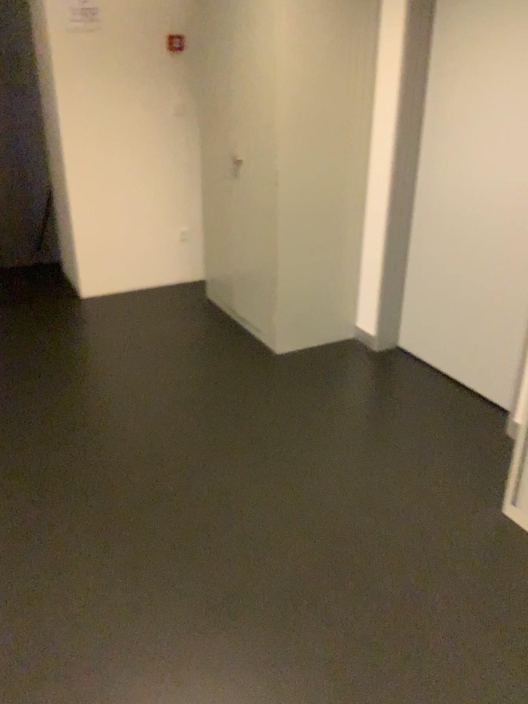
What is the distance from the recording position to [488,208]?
2746 mm

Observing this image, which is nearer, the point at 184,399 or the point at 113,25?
the point at 184,399

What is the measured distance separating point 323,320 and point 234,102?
4.12 ft

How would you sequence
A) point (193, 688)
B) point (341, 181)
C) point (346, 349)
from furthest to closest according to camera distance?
point (346, 349) → point (341, 181) → point (193, 688)

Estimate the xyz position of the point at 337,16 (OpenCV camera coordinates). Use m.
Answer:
(0.33, -1.49, 2.80)

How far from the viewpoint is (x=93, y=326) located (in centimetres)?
371

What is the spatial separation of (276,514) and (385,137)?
193 cm

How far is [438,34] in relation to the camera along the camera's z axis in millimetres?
2799

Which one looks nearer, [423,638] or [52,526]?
[423,638]

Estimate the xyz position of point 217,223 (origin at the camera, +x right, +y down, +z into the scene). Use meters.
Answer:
(-0.29, -0.81, 3.97)

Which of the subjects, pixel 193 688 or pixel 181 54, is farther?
pixel 181 54

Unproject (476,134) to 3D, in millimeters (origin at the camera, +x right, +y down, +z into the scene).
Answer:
(913, -934, 2724)

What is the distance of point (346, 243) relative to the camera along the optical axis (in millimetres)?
3307

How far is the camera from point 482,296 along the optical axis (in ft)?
9.44

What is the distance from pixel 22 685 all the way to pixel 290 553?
85 cm

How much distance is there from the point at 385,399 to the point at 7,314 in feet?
7.65

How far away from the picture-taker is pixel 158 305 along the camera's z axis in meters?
4.04

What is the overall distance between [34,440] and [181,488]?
2.31ft

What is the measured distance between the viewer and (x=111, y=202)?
3.99 metres

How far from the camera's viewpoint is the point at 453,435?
2.69 m

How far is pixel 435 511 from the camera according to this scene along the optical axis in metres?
2.24

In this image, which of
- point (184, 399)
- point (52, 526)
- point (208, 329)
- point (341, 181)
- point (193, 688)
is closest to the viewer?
point (193, 688)

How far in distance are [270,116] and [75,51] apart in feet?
4.54
